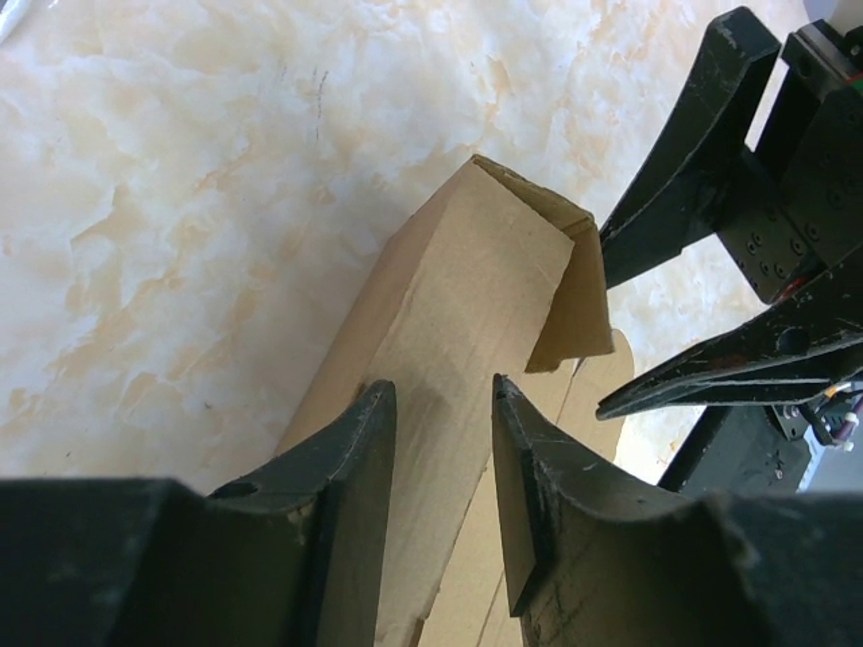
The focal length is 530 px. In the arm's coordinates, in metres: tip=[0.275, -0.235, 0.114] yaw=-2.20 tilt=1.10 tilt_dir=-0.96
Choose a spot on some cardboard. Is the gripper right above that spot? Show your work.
Cardboard: pixel (456, 303)
Where the gripper would land: (424, 392)
Offset right in the image ≈ 0.011 m
Offset up in the image ≈ 0.028 m
Image right, in the arm's axes = (cos(yaw), sin(yaw)) = (cos(-2.20), sin(-2.20)) = (-0.589, -0.808)
Image up, in the arm's axes = (-sin(yaw), cos(yaw)) = (0.808, -0.589)
Move = offset right × image right + offset up × image up = 0.011 × (-0.589, -0.808) + 0.028 × (0.808, -0.589) = (0.016, -0.025) m
Target = tip + move = (0.275, -0.235) + (0.016, -0.025) = (0.291, -0.260) m
Distance to move = √(0.016² + (-0.025)²) = 0.030 m
Lined up (within 0.02 m)? 0.030 ≥ 0.02, so no
